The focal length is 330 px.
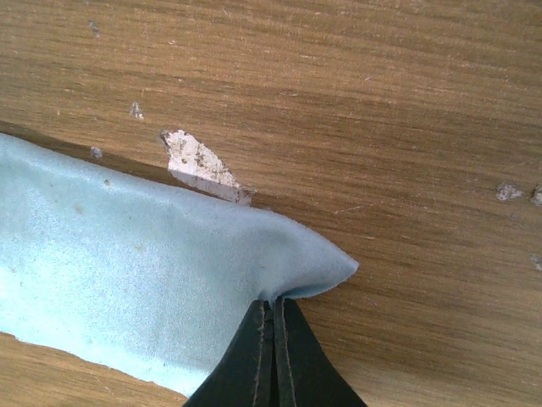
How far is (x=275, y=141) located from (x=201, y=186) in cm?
2.4

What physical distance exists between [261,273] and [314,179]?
3.0 cm

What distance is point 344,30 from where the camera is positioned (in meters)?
0.078

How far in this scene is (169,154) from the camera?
92 mm

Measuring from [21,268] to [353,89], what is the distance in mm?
114

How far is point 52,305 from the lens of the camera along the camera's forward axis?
0.350 ft

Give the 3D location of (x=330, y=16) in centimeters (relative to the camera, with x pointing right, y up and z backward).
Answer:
(1.4, 4.5, -7.8)

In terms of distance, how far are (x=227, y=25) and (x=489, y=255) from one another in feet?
0.289

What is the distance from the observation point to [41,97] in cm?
9.5

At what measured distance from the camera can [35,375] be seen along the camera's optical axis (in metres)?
0.117

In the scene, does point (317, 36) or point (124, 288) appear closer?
point (317, 36)

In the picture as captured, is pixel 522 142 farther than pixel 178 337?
No

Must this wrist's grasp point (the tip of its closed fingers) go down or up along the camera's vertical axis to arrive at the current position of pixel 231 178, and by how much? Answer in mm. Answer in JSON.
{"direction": "up", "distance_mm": 40}

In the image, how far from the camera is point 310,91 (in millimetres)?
82

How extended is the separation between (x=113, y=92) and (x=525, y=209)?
0.111 metres

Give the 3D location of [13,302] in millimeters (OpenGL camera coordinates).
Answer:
(-86, -32, -109)

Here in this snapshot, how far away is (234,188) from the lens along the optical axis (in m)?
0.091

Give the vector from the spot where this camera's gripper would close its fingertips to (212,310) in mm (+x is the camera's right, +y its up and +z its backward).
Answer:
(-18, 2, -2)

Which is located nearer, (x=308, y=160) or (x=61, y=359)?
(x=308, y=160)

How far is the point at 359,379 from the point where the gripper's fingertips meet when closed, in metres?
0.031

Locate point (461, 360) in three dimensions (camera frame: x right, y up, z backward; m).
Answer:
(0.052, -0.043, -0.091)

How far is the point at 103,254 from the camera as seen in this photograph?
99 mm

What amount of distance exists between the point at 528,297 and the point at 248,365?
0.074 metres

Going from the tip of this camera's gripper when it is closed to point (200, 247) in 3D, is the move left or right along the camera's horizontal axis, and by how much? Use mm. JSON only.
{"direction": "left", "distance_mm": 21}

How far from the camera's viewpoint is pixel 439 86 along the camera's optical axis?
0.254ft
